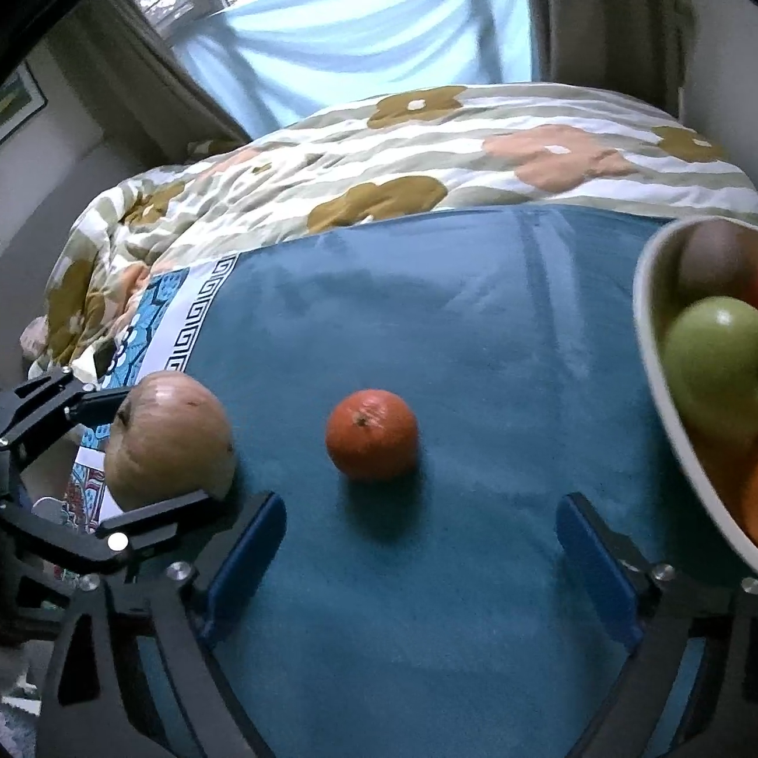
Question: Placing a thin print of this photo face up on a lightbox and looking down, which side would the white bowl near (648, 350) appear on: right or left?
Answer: Right

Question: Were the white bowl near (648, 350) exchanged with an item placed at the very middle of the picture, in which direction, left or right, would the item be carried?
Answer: Right

